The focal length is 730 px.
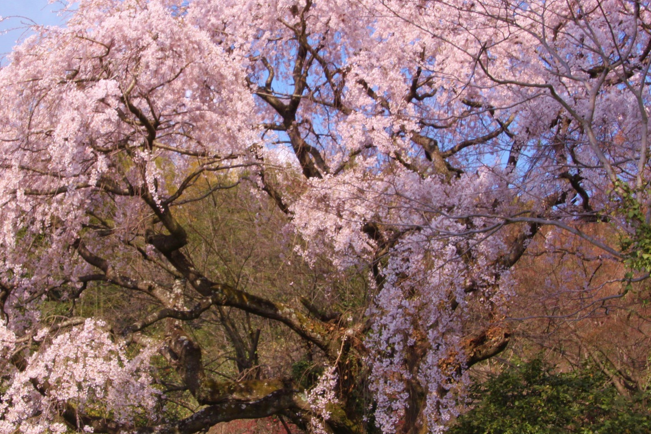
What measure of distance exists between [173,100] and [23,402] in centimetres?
270

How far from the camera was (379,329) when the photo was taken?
7.12 metres

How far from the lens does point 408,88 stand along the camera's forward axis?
7.85 m

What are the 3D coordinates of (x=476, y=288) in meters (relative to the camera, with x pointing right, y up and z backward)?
(1.46, -0.68, -7.46)

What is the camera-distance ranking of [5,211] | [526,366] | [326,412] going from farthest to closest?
[526,366] > [326,412] > [5,211]

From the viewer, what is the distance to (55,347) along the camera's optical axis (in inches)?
223

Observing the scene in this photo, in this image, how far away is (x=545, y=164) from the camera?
287 inches

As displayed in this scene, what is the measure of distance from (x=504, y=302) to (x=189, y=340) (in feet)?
10.0

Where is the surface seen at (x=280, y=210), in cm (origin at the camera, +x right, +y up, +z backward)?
(-57, 9, -924)

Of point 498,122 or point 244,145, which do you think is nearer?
point 244,145

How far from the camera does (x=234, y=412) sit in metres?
6.64

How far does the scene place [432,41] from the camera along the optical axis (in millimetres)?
7833

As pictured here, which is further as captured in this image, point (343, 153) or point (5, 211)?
point (343, 153)

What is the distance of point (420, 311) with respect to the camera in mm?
7065

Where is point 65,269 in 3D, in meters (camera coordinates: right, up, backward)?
(-2.52, -0.51, -6.95)

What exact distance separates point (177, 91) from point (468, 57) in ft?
10.9

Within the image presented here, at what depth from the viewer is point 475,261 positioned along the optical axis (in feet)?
24.1

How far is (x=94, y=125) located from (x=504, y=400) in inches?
210

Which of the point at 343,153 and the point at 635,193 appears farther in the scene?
the point at 343,153

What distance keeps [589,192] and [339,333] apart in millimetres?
2993

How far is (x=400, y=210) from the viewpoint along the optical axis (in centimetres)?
723

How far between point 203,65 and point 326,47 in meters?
2.63

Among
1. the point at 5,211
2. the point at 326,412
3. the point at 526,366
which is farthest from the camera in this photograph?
the point at 526,366
